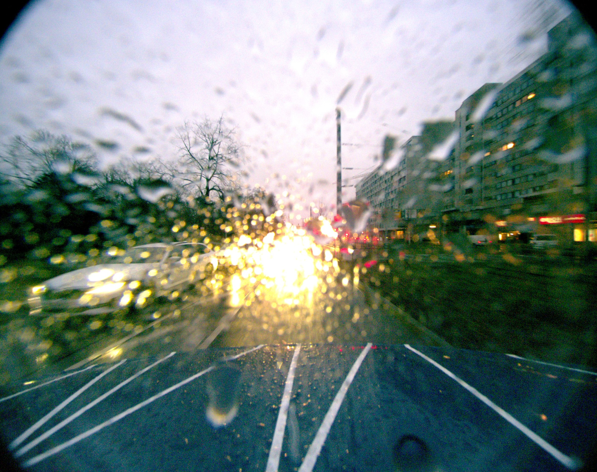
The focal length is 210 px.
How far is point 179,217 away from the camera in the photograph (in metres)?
53.7

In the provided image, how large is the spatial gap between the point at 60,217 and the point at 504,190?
3015 inches

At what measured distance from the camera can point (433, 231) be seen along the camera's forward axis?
6744cm

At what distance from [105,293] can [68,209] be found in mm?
26821

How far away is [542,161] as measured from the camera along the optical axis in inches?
1588

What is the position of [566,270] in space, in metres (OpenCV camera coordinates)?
(12.96, 1.57, 10.17)

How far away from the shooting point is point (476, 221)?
42016 millimetres

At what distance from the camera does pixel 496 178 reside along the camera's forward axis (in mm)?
49635

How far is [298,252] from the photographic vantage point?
17935mm

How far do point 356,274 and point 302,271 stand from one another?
30.4 feet

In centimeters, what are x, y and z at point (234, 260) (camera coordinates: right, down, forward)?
(-335, 111, 1080)

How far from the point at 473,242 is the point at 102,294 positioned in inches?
1686

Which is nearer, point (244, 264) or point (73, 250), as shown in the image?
point (244, 264)

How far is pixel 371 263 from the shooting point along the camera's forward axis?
11.9 meters

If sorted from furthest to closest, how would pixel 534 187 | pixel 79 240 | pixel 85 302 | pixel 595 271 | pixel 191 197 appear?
pixel 534 187 → pixel 191 197 → pixel 79 240 → pixel 595 271 → pixel 85 302

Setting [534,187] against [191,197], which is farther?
[534,187]

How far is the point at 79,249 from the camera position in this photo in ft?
62.1

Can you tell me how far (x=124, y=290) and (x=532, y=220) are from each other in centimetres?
4725

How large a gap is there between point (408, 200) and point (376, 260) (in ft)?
121

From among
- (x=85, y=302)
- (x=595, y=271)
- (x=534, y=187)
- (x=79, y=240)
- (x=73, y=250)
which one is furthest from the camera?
(x=534, y=187)

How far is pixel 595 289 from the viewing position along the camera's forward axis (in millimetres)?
6740

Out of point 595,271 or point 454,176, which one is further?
point 454,176

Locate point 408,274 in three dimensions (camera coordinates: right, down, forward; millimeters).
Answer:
(4861, 1593, 9356)
